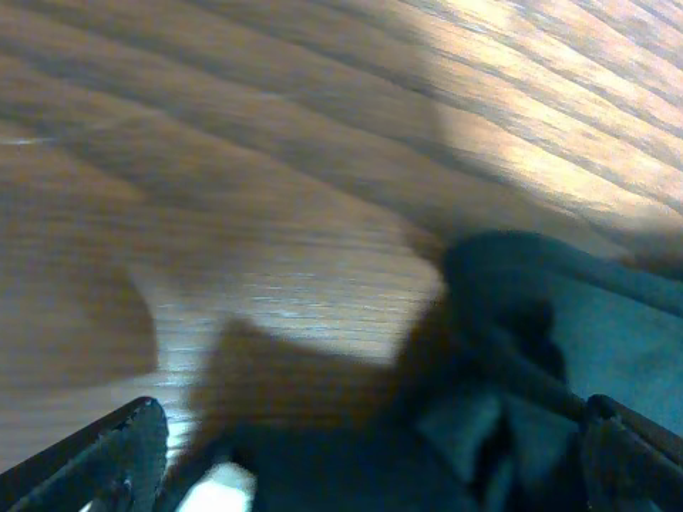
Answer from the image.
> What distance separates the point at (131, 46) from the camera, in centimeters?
Its depth is about 10.2 centimeters.
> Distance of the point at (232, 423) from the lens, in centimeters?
The point at (232, 423) sits about 11.9 centimeters away.
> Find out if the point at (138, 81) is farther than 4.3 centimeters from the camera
yes
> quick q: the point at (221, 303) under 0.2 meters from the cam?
yes
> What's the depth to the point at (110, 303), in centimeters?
10.7 centimeters or so.
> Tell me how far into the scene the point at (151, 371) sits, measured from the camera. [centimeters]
Roughly 11.1 centimeters.
